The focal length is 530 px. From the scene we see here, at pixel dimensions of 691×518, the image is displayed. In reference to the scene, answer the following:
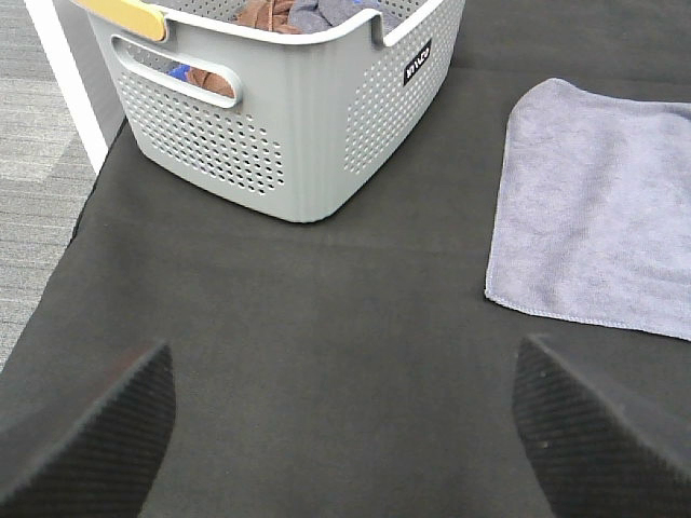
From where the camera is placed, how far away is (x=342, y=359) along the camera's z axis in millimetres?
405

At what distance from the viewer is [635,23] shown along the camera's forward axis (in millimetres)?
786

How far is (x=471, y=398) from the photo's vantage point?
38.7 cm

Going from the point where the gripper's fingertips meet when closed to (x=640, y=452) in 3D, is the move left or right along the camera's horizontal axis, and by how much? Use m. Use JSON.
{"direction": "right", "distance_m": 0.042}

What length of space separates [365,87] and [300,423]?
0.846 ft

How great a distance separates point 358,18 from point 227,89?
18.7 centimetres

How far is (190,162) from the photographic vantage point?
19.26 inches

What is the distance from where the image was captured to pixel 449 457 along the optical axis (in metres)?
0.36

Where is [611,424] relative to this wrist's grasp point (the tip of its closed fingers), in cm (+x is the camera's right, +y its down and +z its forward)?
(4.2, -0.2, -3.7)

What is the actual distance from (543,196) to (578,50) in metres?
0.31

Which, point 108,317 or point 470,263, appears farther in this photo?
point 470,263

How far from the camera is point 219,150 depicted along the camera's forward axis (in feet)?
1.48

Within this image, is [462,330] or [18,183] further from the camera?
[18,183]

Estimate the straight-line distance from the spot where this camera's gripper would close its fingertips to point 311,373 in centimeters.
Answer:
28.6

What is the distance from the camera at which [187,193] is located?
51.9 centimetres

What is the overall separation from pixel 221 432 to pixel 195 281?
134mm

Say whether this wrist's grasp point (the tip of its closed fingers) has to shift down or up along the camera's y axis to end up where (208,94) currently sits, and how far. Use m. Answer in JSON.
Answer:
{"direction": "up", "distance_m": 0.138}

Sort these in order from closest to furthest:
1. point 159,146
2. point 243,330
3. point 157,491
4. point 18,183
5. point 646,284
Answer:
point 157,491
point 243,330
point 646,284
point 159,146
point 18,183

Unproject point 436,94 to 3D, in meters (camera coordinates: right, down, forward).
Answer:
(0.113, -0.171, 0.648)

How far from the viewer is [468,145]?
58.5cm

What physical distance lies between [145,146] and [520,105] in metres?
0.42

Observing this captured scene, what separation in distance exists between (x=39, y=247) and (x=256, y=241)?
1.14 metres

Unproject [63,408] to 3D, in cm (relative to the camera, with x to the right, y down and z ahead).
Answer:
(-4.5, 2.8, 8.7)

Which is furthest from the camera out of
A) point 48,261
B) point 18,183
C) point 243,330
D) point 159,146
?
point 18,183

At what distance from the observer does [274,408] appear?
37.8cm

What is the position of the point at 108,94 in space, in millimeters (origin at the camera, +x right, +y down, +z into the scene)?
(-258, -155, 589)

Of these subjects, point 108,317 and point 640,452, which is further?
point 108,317
